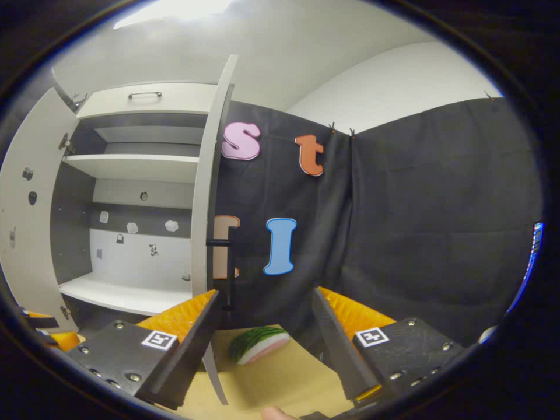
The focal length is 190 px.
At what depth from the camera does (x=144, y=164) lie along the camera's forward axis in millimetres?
411

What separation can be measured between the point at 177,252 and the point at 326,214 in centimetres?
74.9

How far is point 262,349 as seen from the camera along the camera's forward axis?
56.7cm

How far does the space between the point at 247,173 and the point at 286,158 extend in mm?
224

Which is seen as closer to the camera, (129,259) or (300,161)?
(129,259)

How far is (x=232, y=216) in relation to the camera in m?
0.82

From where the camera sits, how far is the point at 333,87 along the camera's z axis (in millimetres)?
1379

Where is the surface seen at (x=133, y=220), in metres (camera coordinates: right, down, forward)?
(-0.578, 0.043, 0.574)

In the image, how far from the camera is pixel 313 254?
36.79 inches

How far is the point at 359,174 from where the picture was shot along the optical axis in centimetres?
97.3

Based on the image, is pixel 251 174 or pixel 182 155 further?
pixel 251 174

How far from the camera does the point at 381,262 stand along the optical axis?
777mm

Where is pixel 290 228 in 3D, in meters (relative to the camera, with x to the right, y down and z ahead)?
(0.051, 0.102, 0.906)

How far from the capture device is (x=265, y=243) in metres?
0.87

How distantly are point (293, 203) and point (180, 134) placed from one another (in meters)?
0.62

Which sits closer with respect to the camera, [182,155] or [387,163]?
[182,155]

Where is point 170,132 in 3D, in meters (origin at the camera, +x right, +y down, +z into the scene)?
(-0.374, -0.312, 0.512)

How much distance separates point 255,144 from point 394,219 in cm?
78.4

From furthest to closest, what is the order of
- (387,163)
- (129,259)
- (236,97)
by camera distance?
1. (236,97)
2. (387,163)
3. (129,259)

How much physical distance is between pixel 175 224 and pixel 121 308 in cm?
45.2

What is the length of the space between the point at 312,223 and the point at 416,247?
0.54 metres

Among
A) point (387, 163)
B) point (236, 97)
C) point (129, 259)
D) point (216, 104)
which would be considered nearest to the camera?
point (216, 104)

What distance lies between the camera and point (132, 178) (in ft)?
1.77
